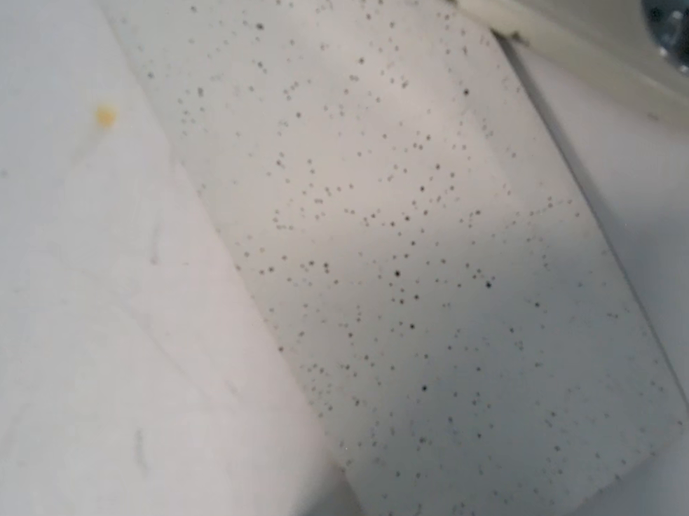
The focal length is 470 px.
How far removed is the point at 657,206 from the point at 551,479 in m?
0.06

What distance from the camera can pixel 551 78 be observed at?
96 mm

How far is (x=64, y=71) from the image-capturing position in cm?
10.8

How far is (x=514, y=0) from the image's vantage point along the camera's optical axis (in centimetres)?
8.8

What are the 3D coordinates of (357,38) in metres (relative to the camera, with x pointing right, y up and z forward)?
(0.004, 0.041, 0.099)

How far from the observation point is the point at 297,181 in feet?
0.33

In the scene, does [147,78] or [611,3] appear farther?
[147,78]

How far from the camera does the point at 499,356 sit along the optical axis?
93mm

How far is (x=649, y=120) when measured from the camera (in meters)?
0.09

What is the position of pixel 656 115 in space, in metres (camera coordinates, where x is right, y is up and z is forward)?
(0.064, 0.027, 0.091)

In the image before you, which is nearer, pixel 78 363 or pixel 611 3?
pixel 611 3

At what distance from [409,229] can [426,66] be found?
0.03m

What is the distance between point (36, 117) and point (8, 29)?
1.7cm

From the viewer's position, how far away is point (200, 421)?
0.10 metres

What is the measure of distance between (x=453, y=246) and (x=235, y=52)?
57mm

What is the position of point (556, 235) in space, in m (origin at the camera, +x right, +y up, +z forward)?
(0.045, 0.004, 0.093)

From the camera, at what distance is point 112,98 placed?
0.350 feet

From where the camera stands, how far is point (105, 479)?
0.10 meters

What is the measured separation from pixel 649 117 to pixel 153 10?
104 mm

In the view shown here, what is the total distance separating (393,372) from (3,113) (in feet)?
0.31
